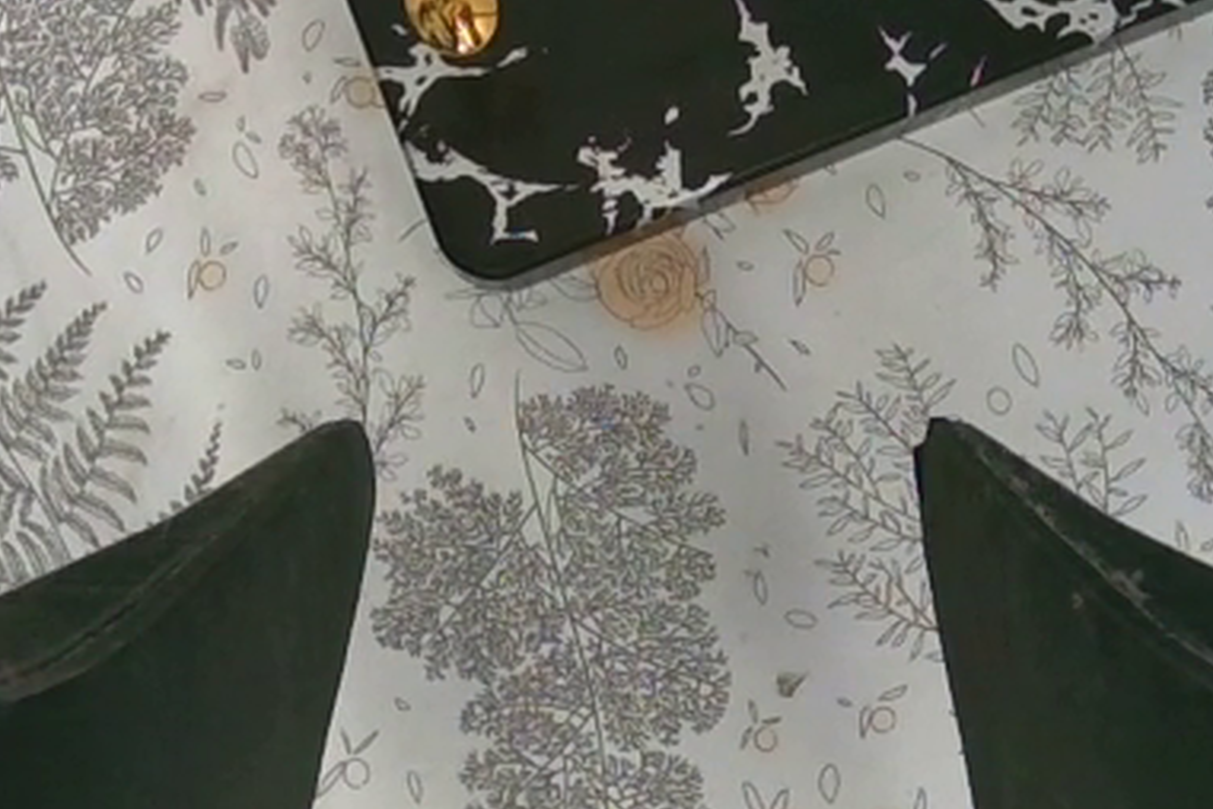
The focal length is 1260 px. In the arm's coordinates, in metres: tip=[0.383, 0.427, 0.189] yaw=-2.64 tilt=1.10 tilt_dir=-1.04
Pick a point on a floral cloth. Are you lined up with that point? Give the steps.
Floral cloth: at (27, 214)
Where the gripper would land if it went straight down: (684, 518)
Error right in the image ≈ -0.177 m
Error up in the image ≈ 0.080 m
Image right, in the arm's axes = (cos(yaw), sin(yaw)) = (cos(-2.64), sin(-2.64)) = (-0.877, -0.481)
Image up, in the arm's axes = (-sin(yaw), cos(yaw)) = (0.481, -0.877)
Move = error right × image right + error up × image up = -0.177 × (-0.877, -0.481) + 0.080 × (0.481, -0.877) = (0.194, 0.015) m
Target = tip + move = (0.383, 0.427) + (0.194, 0.015) = (0.577, 0.442) m
Length of the move = √(0.194² + 0.015²) = 0.195 m
Lined up (within 0.02 m)? 0.195 ≥ 0.02, so no
